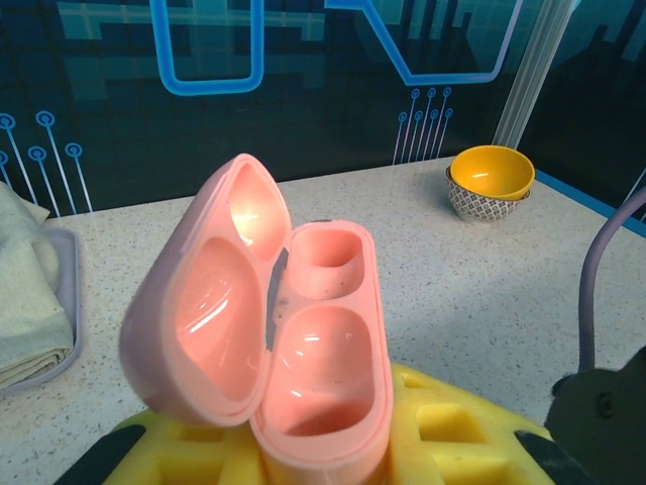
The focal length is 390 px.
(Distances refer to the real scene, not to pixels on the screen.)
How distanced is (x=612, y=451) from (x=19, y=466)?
34.1cm

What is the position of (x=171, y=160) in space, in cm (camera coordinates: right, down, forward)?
(-20.6, -11.1, 53.1)

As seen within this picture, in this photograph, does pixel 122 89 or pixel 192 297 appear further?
pixel 122 89

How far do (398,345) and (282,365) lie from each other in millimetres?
339

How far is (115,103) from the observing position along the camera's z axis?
46.4 centimetres

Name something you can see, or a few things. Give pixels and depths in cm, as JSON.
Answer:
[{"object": "salmon-pink charging case", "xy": [323, 354], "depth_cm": 6.7}]

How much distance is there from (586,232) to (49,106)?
73.7 cm

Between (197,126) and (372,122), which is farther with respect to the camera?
(372,122)

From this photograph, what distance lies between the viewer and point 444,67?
671 millimetres

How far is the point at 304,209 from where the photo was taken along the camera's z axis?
1.868 feet

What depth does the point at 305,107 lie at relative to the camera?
1.921ft

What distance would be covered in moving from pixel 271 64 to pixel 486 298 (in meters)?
0.406

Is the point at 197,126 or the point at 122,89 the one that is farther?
the point at 197,126

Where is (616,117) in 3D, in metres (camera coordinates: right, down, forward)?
(0.497, -0.210, 0.658)

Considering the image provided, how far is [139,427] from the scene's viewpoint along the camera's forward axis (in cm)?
6.4

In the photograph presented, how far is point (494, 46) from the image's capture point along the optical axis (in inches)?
27.48

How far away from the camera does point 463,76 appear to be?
702mm

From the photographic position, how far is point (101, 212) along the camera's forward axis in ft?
1.691
